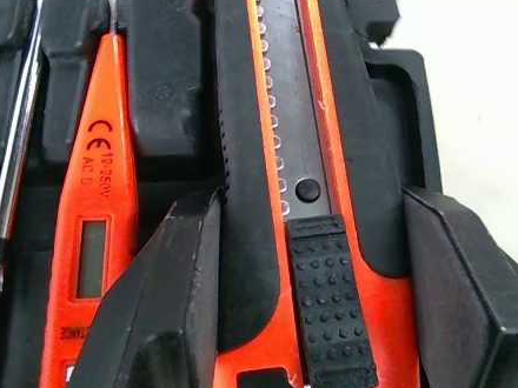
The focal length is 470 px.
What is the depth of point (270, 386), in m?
0.083
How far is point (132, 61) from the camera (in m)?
0.110
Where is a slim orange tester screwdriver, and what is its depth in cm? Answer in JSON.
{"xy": [97, 223], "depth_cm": 9.5}
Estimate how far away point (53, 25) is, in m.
0.113
